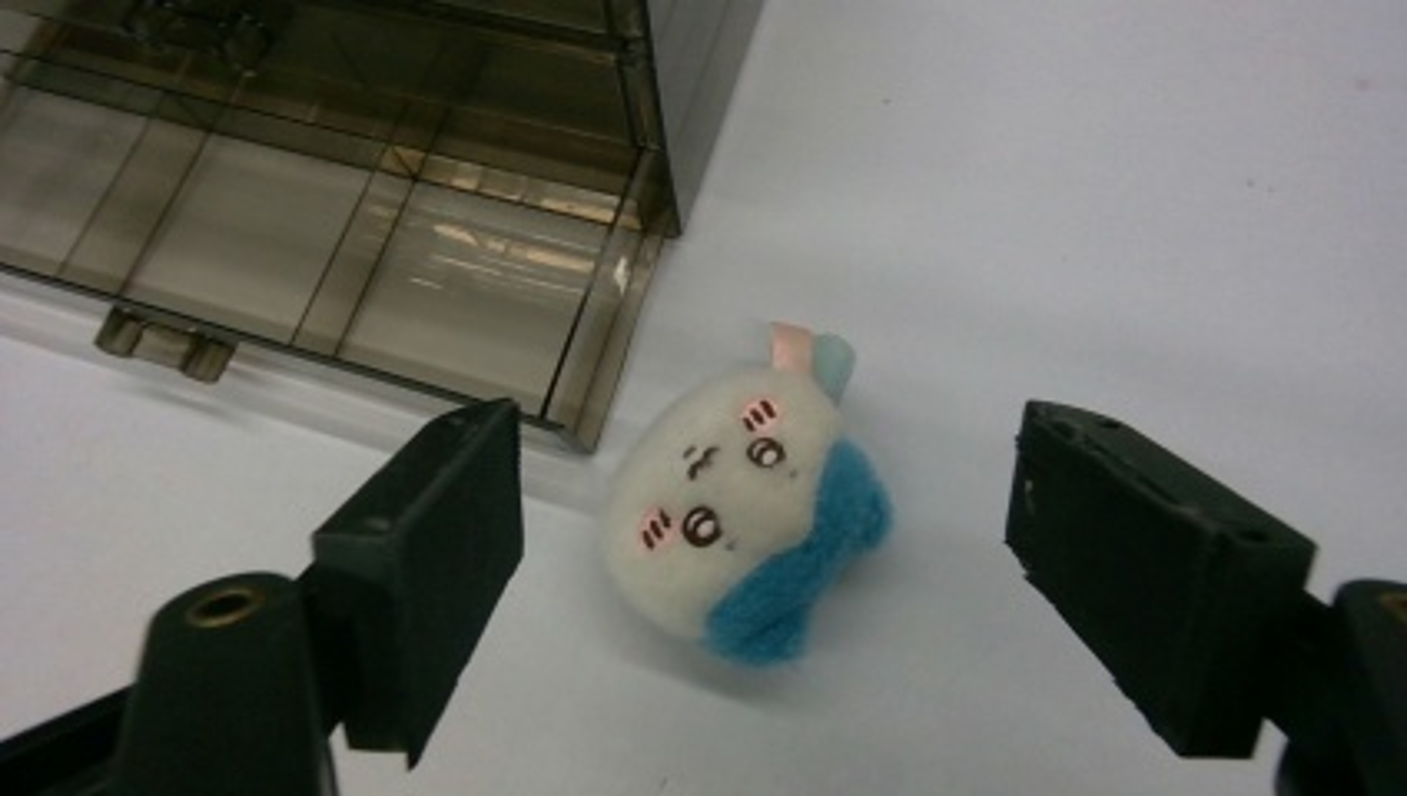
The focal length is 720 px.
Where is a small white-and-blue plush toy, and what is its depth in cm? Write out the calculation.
Position in the image: (751, 502)
Opposite edges: (661, 418), (854, 560)
Size in pixels = √((854 − 661)² + (560 − 418)²) = 240 px
Real size ≈ 5.0 cm
Distance = focal length × real size / size in pixels = 720 × 5.0 / 240 = 15.0 cm
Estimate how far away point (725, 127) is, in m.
0.22
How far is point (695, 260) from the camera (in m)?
0.20
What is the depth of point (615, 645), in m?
0.17
